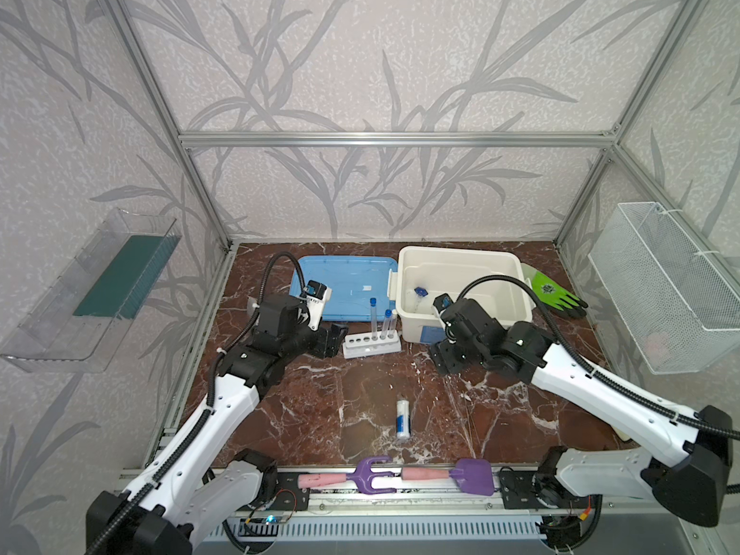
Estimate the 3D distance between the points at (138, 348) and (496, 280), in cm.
84.3
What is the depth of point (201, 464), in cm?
45.0
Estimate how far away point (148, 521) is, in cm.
38.1
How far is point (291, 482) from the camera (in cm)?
75.7
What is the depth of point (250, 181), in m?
1.100
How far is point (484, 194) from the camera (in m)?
1.153
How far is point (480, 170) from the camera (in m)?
1.084
